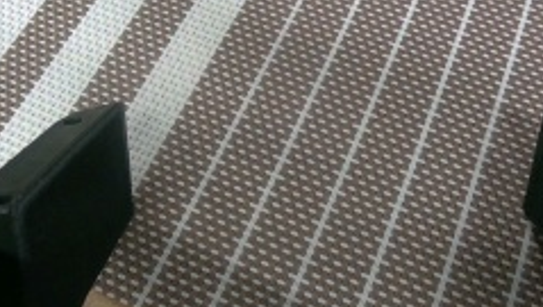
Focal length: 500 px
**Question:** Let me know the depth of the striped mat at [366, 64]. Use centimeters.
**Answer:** 11.2

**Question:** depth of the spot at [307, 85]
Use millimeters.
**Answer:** 110

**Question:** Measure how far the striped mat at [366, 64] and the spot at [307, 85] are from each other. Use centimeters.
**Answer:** 1.5

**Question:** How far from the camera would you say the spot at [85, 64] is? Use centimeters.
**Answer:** 11.3

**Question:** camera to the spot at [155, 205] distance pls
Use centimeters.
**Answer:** 10.3

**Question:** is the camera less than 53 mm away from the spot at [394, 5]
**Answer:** No

